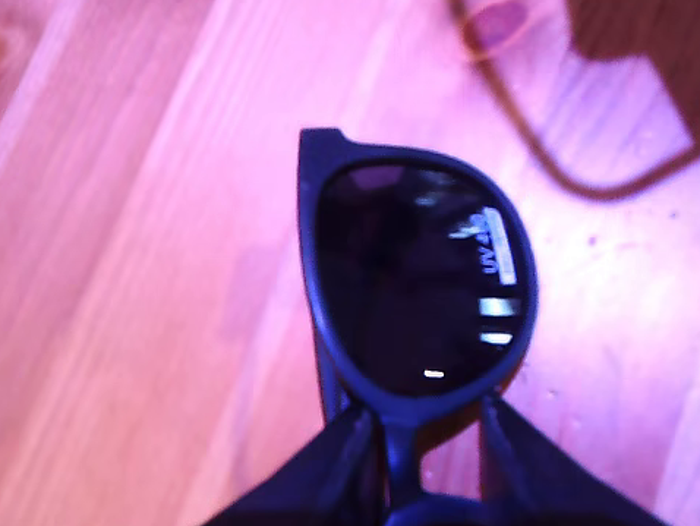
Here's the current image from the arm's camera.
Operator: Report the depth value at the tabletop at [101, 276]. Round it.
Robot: It's about 0.17 m away.
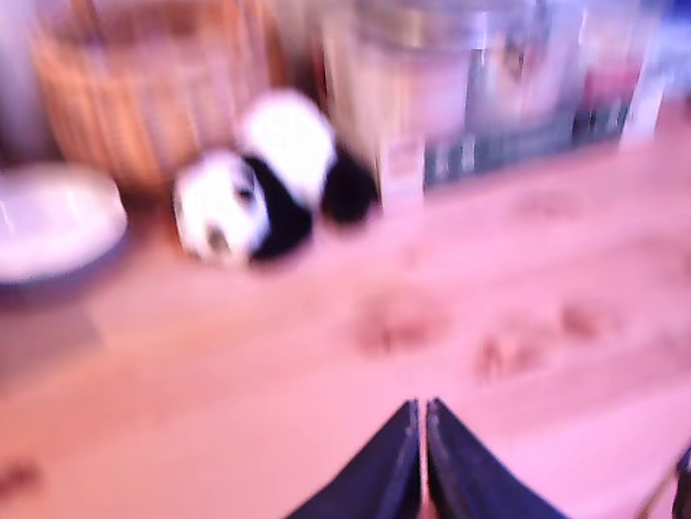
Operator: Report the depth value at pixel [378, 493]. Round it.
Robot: It's about 0.09 m away.
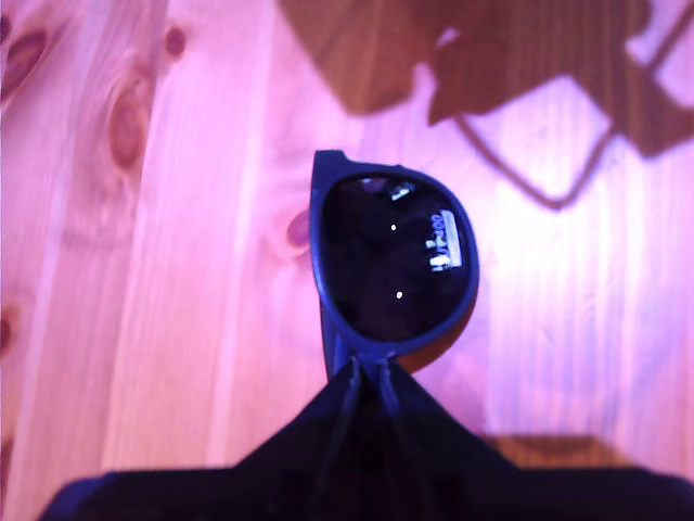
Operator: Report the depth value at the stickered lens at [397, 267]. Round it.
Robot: It's about 0.14 m away.
